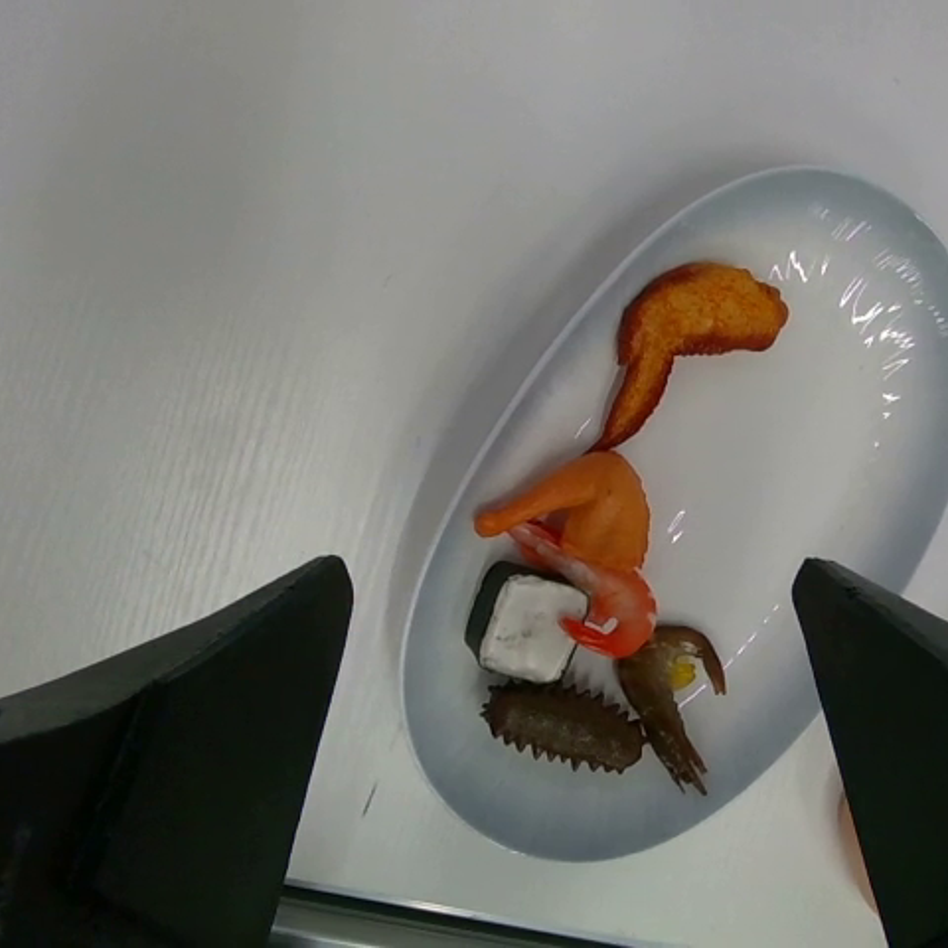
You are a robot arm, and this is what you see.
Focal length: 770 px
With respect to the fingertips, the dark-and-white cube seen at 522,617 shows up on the left side of the frame.
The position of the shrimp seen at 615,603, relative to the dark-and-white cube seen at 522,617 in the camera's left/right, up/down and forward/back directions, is 1.5 in right, 0.1 in up and 0.6 in forward.
